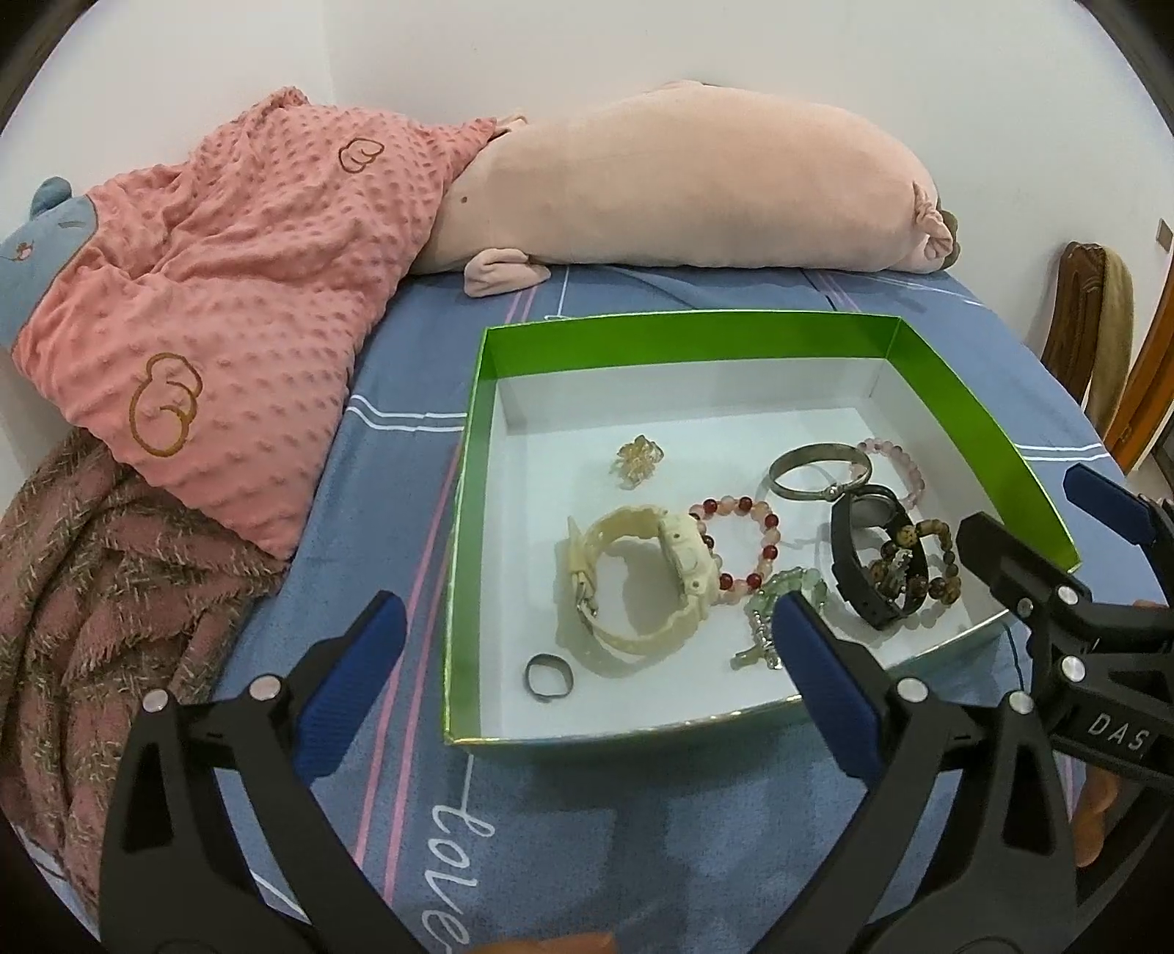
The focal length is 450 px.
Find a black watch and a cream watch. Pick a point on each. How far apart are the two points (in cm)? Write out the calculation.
Black watch: at (870, 505), depth ≈ 19.9 cm
Cream watch: at (695, 568), depth ≈ 16.8 cm
Gap in the image plane ≈ 10.6 cm
Depth gap = 19.9 - 16.8 = 3.1 cm
Straight-line distance = √(gap in the image plane² + depth gap²) = √(10.6² + 3.1²) = 11.0 cm
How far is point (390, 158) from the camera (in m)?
0.342
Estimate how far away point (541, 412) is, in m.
0.272
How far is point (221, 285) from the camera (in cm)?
22.0
